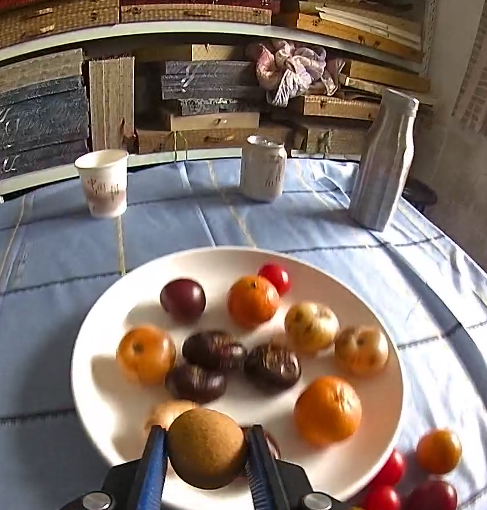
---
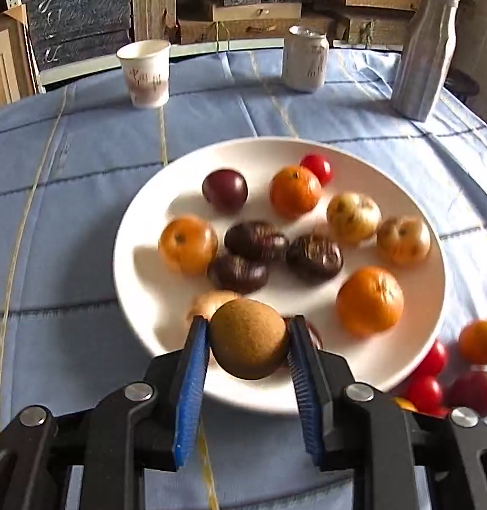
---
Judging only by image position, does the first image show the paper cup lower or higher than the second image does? lower
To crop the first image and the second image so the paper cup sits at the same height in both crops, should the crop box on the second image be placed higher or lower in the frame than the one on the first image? higher
